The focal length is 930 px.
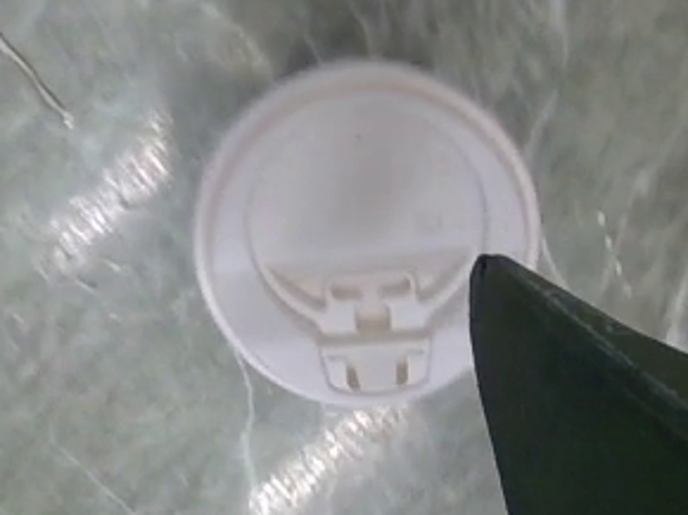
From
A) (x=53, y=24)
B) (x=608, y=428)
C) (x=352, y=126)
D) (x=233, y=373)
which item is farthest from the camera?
(x=233, y=373)

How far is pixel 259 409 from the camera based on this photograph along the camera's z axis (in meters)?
0.369

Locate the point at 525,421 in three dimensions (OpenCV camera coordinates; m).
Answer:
(0.023, 0.021, 0.127)

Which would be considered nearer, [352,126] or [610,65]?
[352,126]

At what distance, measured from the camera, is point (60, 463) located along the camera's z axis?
0.369 meters

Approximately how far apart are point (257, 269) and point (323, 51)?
0.132 m

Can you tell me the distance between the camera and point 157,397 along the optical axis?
1.198 feet

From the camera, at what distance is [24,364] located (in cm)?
35.9

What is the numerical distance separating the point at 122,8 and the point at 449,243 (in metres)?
0.168

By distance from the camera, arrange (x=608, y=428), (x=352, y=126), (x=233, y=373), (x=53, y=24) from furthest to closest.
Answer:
(x=233, y=373) > (x=53, y=24) > (x=352, y=126) > (x=608, y=428)

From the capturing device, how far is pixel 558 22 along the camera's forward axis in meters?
0.342

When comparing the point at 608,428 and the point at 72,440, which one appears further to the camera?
the point at 72,440

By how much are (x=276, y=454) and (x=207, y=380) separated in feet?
0.131

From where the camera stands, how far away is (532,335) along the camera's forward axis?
123mm

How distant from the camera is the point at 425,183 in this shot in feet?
0.759

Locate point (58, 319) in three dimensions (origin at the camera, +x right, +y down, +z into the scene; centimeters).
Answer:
(-11.1, 2.4, 35.6)

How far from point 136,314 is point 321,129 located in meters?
0.159

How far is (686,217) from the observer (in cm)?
36.1

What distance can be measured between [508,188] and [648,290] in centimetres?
15.6

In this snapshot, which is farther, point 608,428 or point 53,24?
point 53,24

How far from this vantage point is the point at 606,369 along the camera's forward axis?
0.101m

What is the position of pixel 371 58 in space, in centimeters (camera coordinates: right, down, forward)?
(1.0, -7.3, 34.1)

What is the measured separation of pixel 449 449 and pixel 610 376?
0.930 ft
